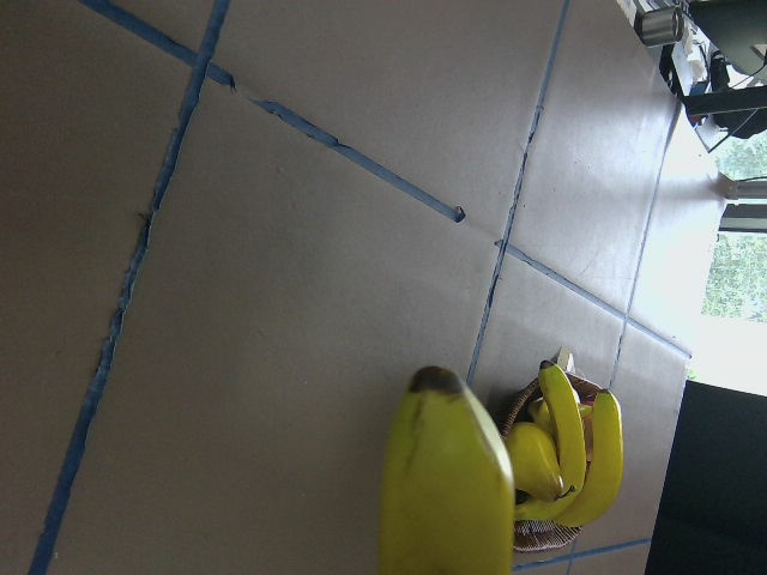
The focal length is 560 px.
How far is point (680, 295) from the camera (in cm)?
111.3
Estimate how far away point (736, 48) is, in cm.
101.1
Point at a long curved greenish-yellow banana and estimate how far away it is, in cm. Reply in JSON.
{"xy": [448, 482], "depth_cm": 17.6}
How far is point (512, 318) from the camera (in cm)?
68.3
